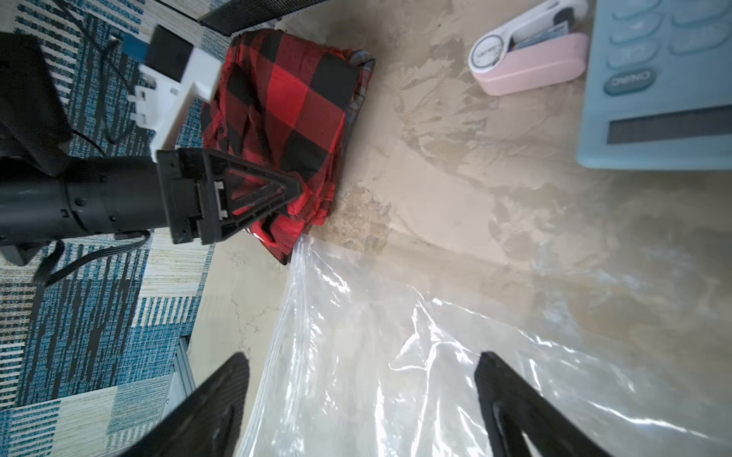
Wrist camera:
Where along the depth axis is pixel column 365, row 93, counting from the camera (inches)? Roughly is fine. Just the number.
12
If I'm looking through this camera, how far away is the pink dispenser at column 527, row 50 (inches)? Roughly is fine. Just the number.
7
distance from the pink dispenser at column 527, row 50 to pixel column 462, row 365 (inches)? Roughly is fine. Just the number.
8
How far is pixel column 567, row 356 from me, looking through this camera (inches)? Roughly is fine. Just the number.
6
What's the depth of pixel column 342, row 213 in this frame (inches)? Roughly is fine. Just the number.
12
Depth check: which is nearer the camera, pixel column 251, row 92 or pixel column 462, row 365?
pixel column 462, row 365
